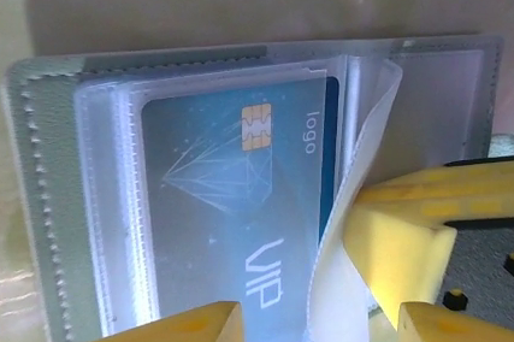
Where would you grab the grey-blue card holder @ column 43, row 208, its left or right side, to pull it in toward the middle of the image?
right
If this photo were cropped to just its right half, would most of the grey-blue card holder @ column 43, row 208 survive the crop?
no
